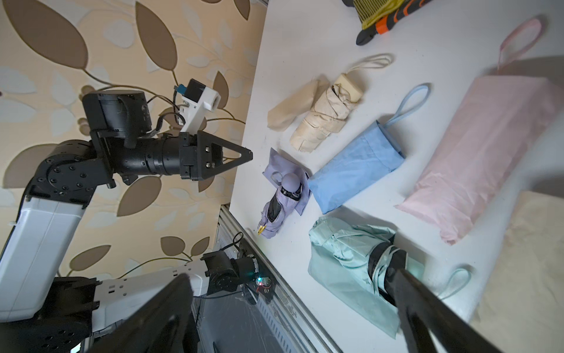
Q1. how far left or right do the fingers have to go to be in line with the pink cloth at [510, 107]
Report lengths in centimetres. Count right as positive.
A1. +21.5

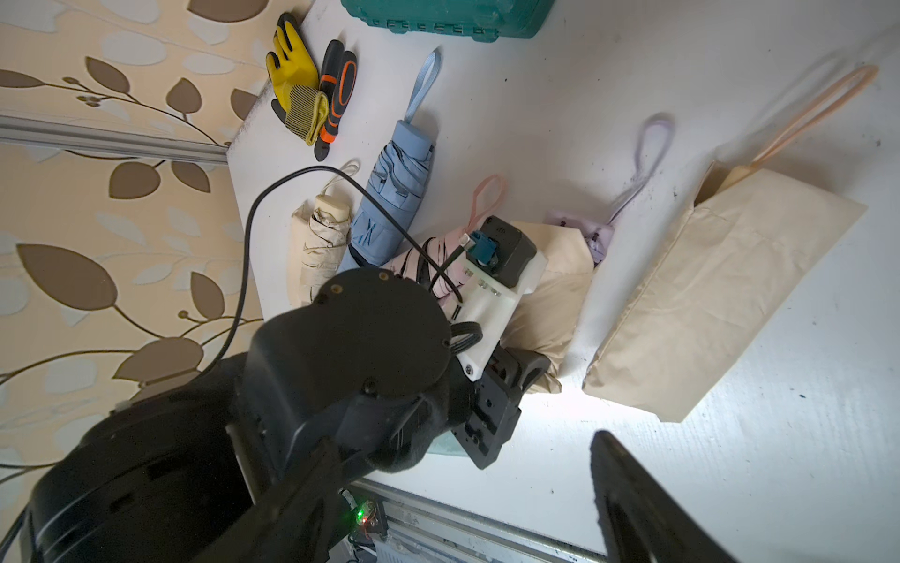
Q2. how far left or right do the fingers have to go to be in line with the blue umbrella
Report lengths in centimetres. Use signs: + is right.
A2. -7.0

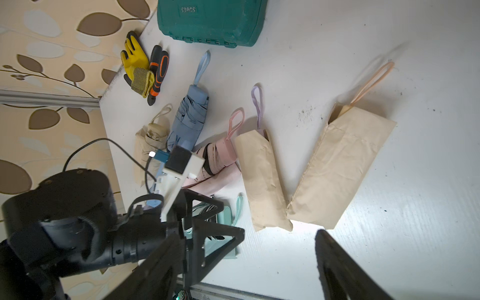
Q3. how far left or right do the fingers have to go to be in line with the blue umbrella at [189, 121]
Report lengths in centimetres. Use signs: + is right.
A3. -12.5

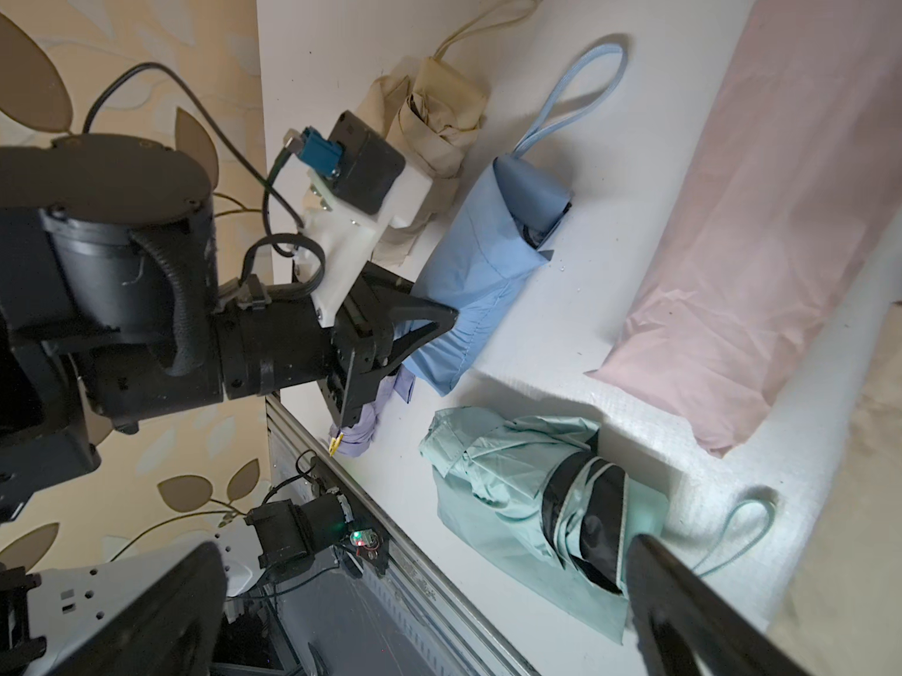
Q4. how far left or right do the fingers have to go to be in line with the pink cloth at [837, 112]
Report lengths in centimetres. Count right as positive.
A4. +14.4

